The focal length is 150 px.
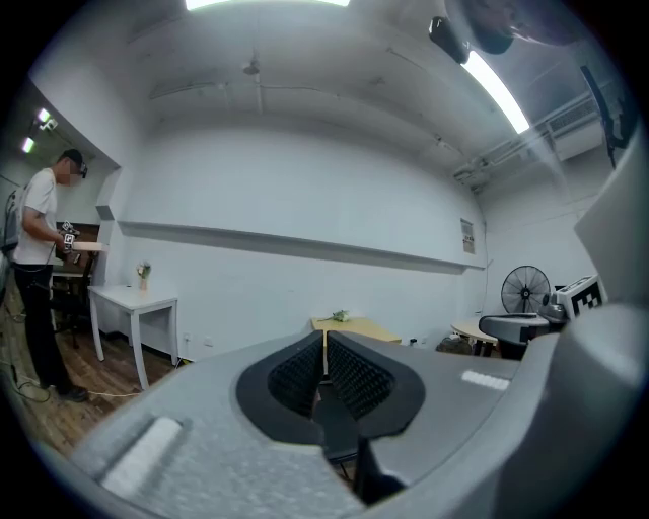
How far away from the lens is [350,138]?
65.09 inches

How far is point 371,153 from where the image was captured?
5.550 ft

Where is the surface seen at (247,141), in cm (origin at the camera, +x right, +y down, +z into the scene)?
(-84.4, -129.1, 136.8)

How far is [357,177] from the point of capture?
1.591 metres

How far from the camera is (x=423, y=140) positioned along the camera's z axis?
1648 mm

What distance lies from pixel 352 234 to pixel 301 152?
3.496ft

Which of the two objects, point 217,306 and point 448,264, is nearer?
point 217,306

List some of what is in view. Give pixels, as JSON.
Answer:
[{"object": "person", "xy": [42, 274]}, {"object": "chair", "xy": [337, 424]}]

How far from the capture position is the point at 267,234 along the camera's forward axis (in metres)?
1.333

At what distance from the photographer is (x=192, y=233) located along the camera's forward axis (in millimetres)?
1302

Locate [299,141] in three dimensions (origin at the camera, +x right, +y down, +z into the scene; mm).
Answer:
(-272, -1319, 1496)

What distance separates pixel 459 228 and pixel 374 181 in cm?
165.9

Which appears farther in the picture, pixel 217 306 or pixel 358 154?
pixel 358 154

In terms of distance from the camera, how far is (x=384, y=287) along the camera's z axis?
1.666m

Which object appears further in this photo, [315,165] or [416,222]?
[416,222]

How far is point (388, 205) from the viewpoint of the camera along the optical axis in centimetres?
164.2

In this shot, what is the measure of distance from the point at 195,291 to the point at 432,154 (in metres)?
3.658

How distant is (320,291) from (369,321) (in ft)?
1.889
